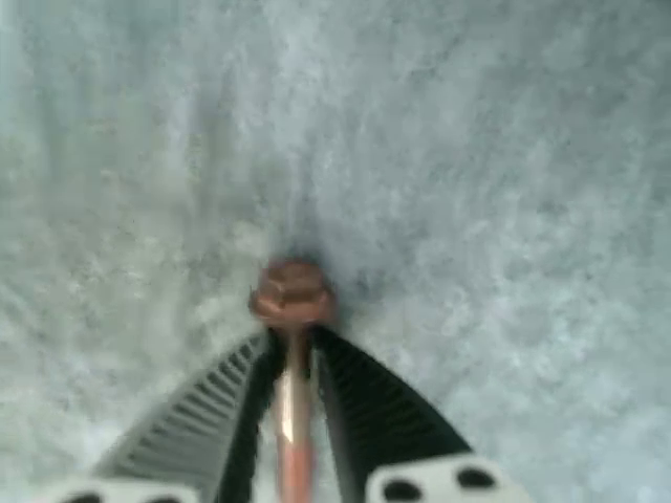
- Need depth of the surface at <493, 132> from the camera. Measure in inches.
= 4.1
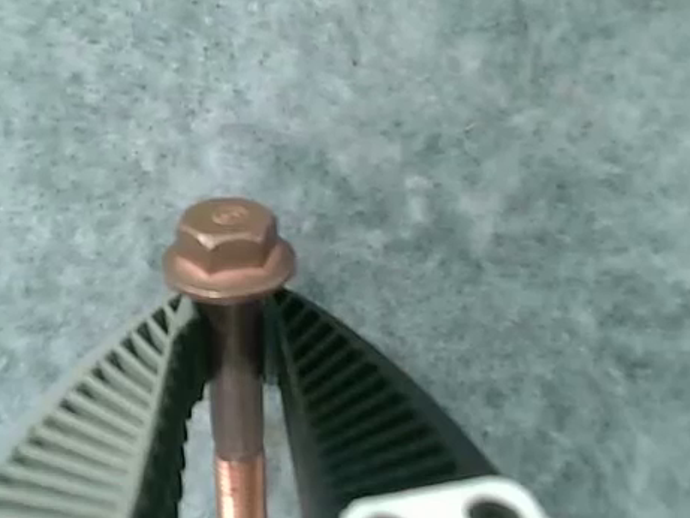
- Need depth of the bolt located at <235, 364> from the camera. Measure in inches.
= 4.7
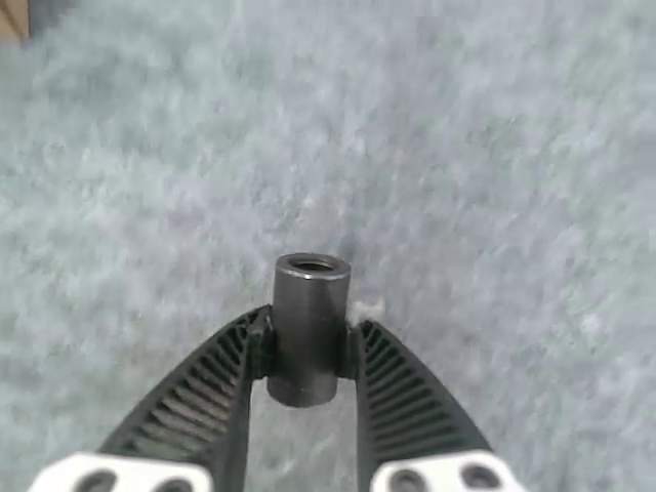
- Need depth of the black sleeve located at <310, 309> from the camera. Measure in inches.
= 4.6
